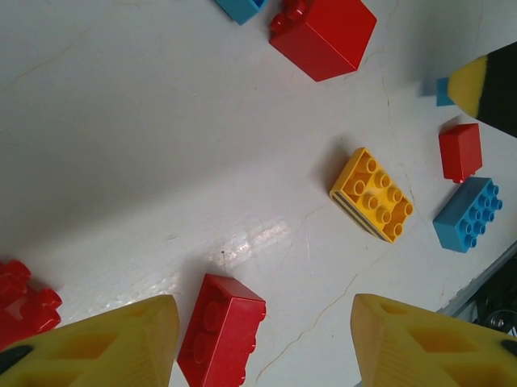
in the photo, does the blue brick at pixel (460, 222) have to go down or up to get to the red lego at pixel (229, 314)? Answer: down
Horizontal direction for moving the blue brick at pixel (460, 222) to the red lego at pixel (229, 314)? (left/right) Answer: left
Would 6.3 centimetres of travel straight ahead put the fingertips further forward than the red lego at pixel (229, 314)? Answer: yes
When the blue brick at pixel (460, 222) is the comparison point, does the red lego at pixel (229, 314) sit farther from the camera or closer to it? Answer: closer
